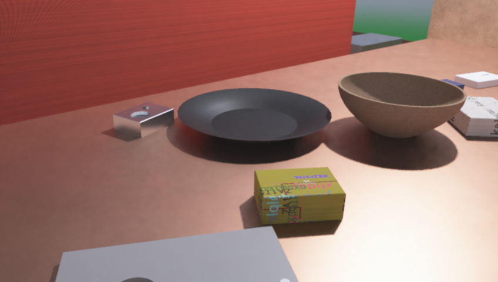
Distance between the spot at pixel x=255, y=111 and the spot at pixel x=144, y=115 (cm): 16 cm
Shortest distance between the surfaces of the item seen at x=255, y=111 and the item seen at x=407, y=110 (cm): 2 cm
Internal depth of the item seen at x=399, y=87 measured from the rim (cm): 6 cm
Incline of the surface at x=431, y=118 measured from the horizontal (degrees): 64°
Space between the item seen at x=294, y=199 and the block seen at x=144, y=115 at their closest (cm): 20 cm
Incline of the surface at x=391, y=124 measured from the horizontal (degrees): 50°
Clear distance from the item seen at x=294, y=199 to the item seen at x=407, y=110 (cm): 13 cm
